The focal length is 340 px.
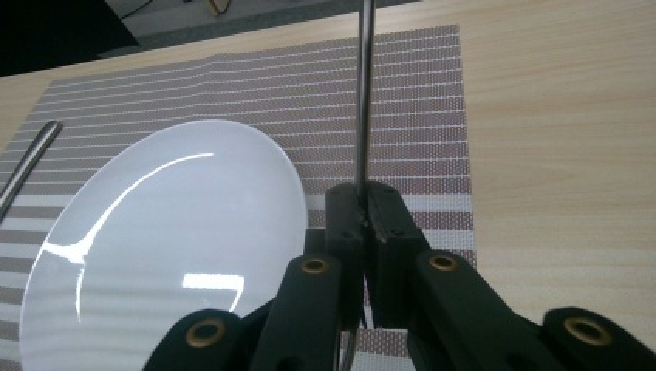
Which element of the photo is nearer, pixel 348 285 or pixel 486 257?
pixel 348 285

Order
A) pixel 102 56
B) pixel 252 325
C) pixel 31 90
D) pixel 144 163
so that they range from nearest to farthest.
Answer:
pixel 252 325 < pixel 144 163 < pixel 31 90 < pixel 102 56

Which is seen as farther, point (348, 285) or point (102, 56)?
point (102, 56)

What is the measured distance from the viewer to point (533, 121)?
0.208 meters

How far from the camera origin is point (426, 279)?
6.6 centimetres

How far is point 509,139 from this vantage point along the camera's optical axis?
0.677 feet

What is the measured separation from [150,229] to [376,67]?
8.20 inches

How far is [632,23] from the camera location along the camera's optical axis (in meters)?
0.224

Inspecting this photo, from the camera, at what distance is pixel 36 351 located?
20.4cm

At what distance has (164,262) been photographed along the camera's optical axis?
223 mm

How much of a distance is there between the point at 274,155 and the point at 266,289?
0.087 meters

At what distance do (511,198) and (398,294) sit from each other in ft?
0.470

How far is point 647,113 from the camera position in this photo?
0.193 meters

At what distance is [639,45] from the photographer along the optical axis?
21.5cm

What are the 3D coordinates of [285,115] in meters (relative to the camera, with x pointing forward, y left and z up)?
(0.265, 0.033, 0.056)

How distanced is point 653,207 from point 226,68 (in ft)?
1.056

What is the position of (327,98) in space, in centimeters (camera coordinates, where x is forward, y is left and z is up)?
(26.3, 0.0, 6.9)
